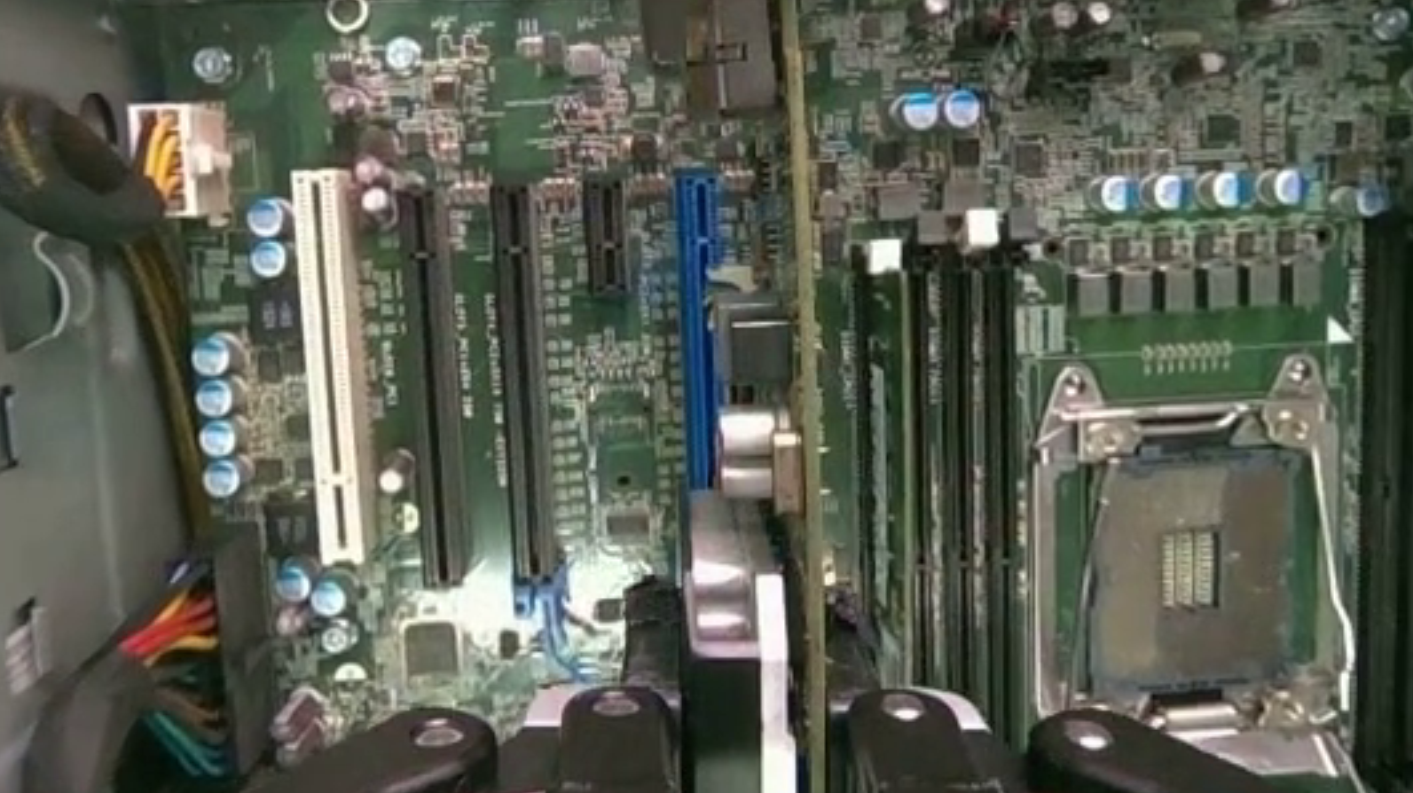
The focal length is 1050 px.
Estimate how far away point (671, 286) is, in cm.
24.0
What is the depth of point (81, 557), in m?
0.200
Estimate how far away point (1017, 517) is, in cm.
24.8
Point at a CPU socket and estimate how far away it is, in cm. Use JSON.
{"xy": [1185, 576], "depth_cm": 25.3}
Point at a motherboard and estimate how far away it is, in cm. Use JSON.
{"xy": [1161, 283], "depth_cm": 24.2}
